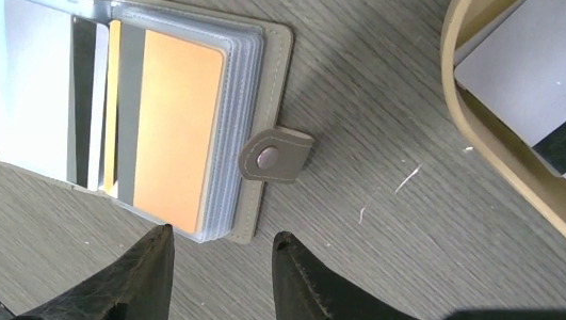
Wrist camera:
Operator: Is the spot at column 295, row 53 more distant from the camera than 0.5 m? True or false?
Robot: False
Operator: depth of the spot at column 182, row 109
Use meters. Digits only.
Robot: 0.186
Operator: Given 0.5 m, is the spot at column 496, row 288 nearer the camera than that? True or false?
Robot: True
Operator: the spot at column 401, row 81 vs the spot at column 76, row 192, which is further away
Robot: spot at column 76, row 192
Operator: Distance of the spot at column 116, row 62 from the lens in meters? Digits only.
Robot: 0.190
Operator: How far off is the spot at column 405, row 200 from whoever took this picture in meters? Digits only.
Robot: 0.198
Operator: Give the 3D distance separating the spot at column 182, row 109 and the spot at column 76, row 192. Use meters. Digits only.
Robot: 0.099
